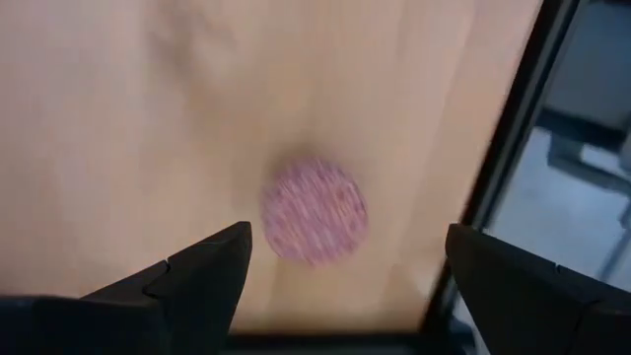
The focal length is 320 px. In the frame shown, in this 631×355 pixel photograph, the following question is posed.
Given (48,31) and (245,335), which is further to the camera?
(245,335)

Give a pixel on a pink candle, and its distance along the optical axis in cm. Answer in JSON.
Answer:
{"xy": [314, 211], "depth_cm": 18.3}

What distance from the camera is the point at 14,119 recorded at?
0.170m

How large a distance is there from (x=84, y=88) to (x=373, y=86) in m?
0.167

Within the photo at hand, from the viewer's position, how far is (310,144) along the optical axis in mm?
210

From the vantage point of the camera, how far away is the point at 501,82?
0.740 feet

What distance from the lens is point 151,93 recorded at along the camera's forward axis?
7.09 inches

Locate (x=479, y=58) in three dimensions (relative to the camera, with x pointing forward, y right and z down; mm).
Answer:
(215, 110, -83)

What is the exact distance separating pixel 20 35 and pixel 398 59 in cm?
20.6

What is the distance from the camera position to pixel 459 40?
0.208 m

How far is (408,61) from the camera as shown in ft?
0.674

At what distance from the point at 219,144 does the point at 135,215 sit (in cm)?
7.1

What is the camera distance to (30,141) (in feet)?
0.576

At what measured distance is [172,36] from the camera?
0.173 m

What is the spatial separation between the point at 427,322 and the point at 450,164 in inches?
5.91

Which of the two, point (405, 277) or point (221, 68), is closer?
point (221, 68)

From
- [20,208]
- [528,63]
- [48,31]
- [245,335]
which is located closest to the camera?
[48,31]

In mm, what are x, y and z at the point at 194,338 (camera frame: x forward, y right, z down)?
(70, -27, 35)
